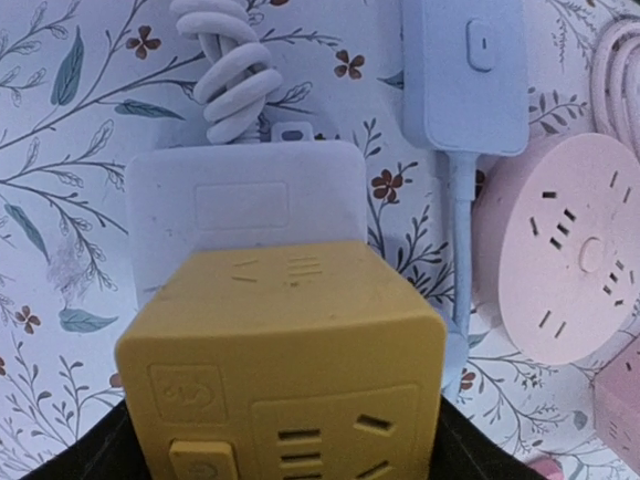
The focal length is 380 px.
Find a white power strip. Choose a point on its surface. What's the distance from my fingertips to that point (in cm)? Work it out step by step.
Where the fingertips would meet: at (284, 400), depth ≈ 9.4 cm
White power strip: at (201, 198), depth ≈ 11.4 cm
Forward = object depth − fingertip depth = 11.4 − 9.4 = 2.0 cm
Right of the fingertips ≈ -2.5 cm
Down from the fingertips ≈ -5.5 cm
Straight-line distance = √(forward² + right² + down²) = √(2.0² + (-2.5)² + (-5.5)²) = 6.4 cm
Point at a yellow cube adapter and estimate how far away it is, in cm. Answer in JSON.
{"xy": [287, 363], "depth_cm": 5.8}
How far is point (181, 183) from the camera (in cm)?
11.3
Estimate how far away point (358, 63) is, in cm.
13.8
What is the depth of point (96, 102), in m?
0.139
